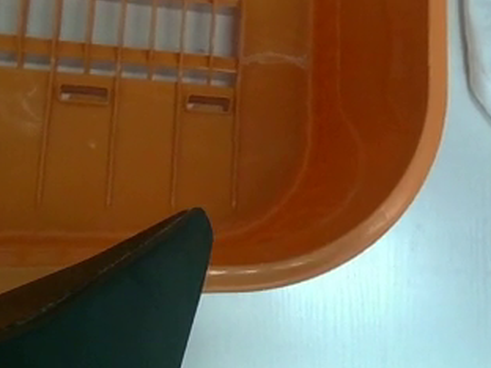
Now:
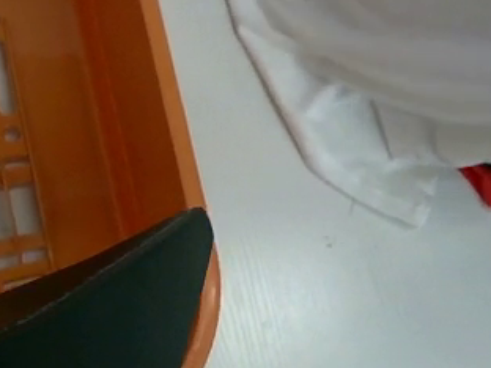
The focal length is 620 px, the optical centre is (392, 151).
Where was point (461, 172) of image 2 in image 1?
out of view
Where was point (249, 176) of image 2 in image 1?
hidden
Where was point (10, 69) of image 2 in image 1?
out of view
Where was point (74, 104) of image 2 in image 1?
out of view
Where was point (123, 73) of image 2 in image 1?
out of view
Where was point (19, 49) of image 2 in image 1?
out of view
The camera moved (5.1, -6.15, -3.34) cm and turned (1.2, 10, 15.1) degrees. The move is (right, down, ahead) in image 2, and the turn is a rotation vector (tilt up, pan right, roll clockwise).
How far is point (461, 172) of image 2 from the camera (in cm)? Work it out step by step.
In image 1: out of view, so can't triangulate
Depth: about 54.2 cm
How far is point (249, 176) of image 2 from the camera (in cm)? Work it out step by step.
In image 1: hidden, so can't triangulate
Depth: about 45.6 cm
